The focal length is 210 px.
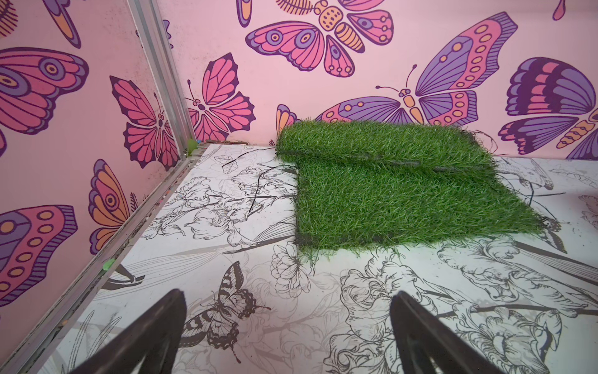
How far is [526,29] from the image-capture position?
330 mm

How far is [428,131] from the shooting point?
378mm

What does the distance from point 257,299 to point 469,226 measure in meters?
0.276

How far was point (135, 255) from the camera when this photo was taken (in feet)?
0.840

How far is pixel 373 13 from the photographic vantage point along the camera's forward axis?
0.341 m

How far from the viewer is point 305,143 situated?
37.2 centimetres

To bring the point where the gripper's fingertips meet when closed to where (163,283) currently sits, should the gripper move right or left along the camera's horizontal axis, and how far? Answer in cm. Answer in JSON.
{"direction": "left", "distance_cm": 13.7}

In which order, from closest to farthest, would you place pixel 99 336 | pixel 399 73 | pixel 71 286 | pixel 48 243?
pixel 99 336, pixel 48 243, pixel 71 286, pixel 399 73

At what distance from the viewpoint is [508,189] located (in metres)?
0.318

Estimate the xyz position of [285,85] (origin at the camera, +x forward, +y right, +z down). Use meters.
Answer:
(0.417, -0.008, -0.182)

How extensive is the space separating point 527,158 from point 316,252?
0.466 m

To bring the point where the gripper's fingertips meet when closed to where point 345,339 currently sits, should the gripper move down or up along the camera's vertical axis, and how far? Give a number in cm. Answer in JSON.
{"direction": "down", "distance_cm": 8.1}

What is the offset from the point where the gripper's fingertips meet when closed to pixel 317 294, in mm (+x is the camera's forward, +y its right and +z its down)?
(123, 29, 58)

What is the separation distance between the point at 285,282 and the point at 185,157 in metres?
0.376

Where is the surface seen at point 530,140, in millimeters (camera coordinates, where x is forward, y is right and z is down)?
(420, 486, -81)

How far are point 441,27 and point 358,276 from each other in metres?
0.393

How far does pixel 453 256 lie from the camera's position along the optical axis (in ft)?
0.815

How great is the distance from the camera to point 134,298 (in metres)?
0.218

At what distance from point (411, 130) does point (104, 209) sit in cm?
52.2

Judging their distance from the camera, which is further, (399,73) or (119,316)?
(399,73)

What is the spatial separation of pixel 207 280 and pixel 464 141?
438 millimetres

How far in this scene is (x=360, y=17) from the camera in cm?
34.6

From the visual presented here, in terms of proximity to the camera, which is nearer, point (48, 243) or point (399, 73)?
point (48, 243)

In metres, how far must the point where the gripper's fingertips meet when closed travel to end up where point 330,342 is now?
0.128

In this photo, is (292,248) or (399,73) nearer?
(292,248)

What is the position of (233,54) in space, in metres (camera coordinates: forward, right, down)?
(0.396, -0.105, -0.228)

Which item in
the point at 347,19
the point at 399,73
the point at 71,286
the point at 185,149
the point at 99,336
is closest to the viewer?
the point at 99,336
